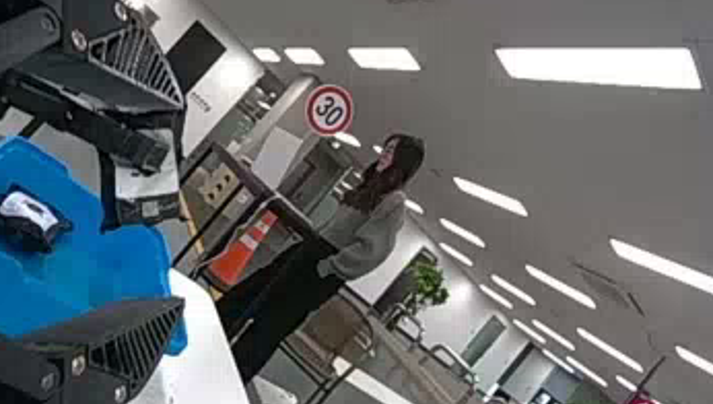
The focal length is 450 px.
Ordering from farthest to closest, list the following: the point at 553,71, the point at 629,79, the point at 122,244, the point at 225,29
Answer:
the point at 225,29
the point at 553,71
the point at 629,79
the point at 122,244

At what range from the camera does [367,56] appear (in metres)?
4.424

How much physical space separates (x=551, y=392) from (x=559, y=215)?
3334mm

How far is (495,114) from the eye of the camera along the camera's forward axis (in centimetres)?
374.2

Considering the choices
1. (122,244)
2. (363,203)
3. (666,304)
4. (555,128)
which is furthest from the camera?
(666,304)

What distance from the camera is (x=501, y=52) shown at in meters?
2.994

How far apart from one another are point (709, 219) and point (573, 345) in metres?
4.136

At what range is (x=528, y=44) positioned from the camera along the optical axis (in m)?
2.847

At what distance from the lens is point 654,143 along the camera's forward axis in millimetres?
2780

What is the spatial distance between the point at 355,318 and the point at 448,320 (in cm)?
472.2

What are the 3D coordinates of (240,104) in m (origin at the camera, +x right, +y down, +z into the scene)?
(-1.799, -1.507, 6.789)

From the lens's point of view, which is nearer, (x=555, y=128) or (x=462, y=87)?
(x=555, y=128)

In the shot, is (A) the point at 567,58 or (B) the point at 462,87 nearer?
(A) the point at 567,58

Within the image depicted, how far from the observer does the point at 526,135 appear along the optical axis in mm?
3676

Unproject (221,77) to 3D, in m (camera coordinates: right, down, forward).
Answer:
(-2.036, -1.876, 6.608)

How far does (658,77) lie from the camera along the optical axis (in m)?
2.257

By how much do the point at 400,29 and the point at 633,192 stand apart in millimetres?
2156

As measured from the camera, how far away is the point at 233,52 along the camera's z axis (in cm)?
662.2

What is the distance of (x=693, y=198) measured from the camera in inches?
115.38

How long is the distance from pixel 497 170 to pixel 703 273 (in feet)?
5.940

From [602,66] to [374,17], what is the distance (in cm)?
197.6

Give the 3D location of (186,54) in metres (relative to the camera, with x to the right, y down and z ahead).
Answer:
(-2.449, -2.120, 6.279)

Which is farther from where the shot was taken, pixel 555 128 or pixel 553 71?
pixel 555 128
